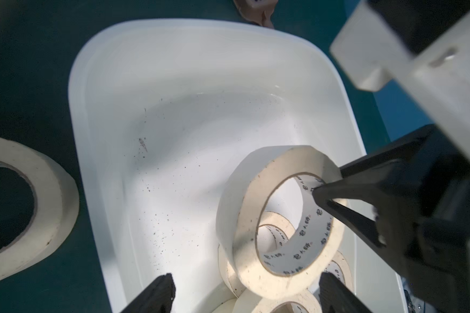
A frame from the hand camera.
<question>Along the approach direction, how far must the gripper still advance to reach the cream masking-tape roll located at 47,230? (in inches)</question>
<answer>~2.0 inches</answer>
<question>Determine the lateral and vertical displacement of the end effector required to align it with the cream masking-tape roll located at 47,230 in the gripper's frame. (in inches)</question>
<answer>left by 6.8 inches, down by 1.0 inches</answer>
